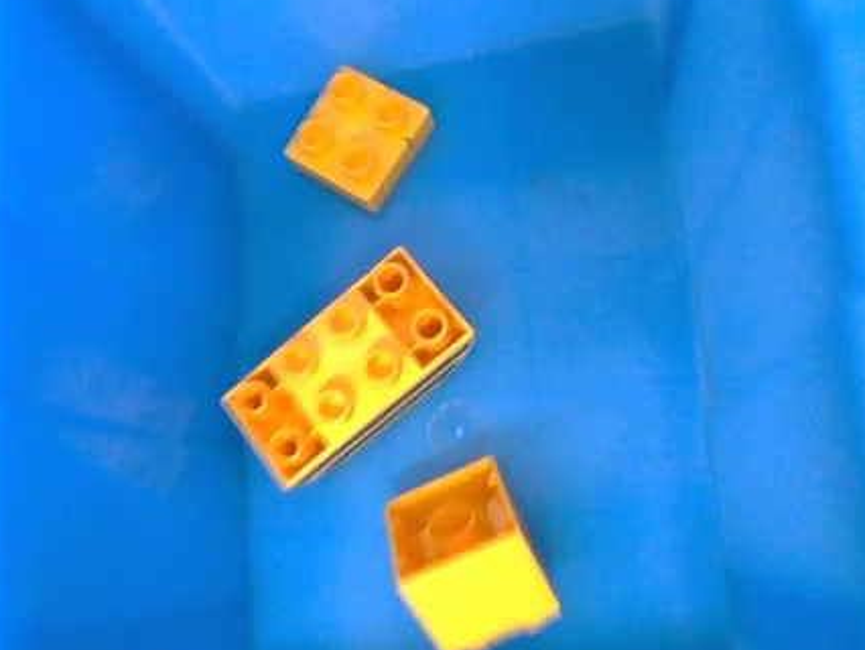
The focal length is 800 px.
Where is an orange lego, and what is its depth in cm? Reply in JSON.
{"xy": [364, 128], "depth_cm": 22.7}
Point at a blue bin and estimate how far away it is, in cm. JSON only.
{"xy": [667, 200], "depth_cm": 21.0}
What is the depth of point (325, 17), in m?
0.210
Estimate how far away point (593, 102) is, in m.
0.219
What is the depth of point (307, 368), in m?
0.210
